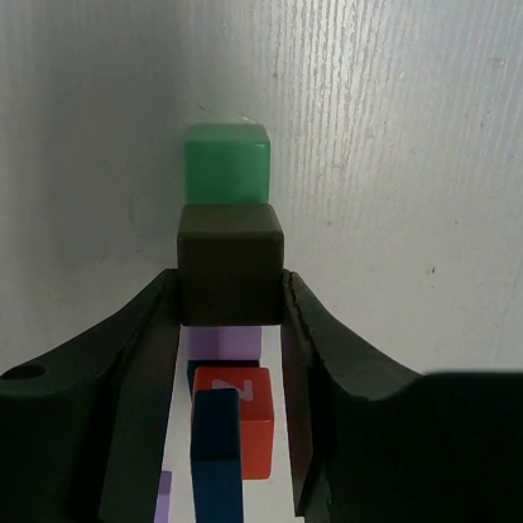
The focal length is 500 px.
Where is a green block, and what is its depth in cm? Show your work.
Position in the image: (225, 156)
Edges: (186, 164), (268, 164)
Apparent size = 268 - 186 = 82 px
Actual size ≈ 2.8 cm
Depth = focal length * actual size / apparent size = 500 * 2.8 / 82 = 17.1 cm
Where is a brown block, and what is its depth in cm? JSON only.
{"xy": [229, 244], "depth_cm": 13.6}
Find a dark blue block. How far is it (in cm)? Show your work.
Position in the image: (215, 421)
Edges: (190, 457), (240, 455)
Apparent size = sqrt((240 - 190)^2 + (457 - 455)^2) = 50 px
Actual size ≈ 1.4 cm
Depth = focal length * actual size / apparent size = 500 * 1.4 / 50 = 14.0 cm
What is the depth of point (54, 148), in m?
0.19
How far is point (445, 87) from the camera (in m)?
0.19
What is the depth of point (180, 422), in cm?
24.7
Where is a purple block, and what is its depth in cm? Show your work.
Position in the image: (209, 342)
Edges: (188, 343), (260, 343)
Apparent size = 260 - 188 = 72 px
Actual size ≈ 2.8 cm
Depth = focal length * actual size / apparent size = 500 * 2.8 / 72 = 19.4 cm
